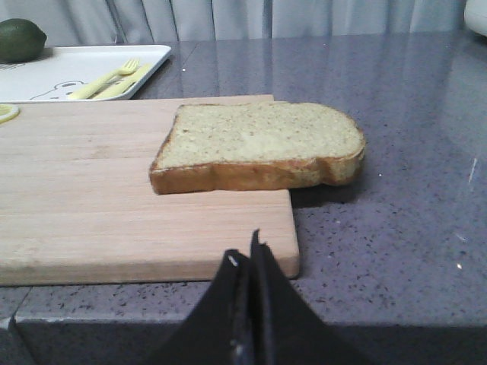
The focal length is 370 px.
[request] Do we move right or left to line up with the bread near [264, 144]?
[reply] Right.
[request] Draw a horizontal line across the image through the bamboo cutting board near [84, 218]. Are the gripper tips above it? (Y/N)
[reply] N.
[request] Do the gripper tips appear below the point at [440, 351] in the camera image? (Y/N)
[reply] N.
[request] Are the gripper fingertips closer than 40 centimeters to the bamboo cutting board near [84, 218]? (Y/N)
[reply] Y
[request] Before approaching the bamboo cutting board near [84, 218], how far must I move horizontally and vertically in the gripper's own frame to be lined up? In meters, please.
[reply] You'd move 0.097 meters left and 0.033 meters down.
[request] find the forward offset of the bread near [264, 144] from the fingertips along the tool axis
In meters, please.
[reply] About 0.150 meters, forward only.
